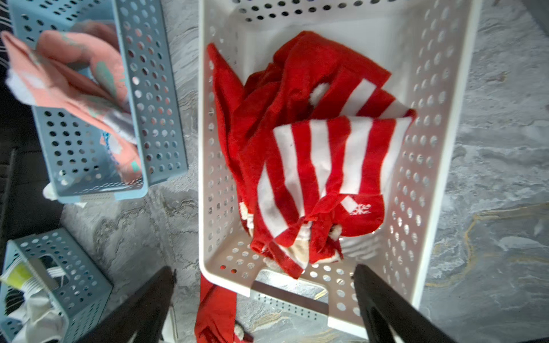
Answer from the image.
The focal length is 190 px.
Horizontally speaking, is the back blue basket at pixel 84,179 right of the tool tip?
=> no
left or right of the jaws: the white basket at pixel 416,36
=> Hmm, right.
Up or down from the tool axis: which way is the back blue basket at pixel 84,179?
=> It's down in the gripper's frame.
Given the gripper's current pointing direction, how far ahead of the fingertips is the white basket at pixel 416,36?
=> Close to 16.2 centimeters.
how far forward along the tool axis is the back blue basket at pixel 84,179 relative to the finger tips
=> That'd be 22.9 centimeters.
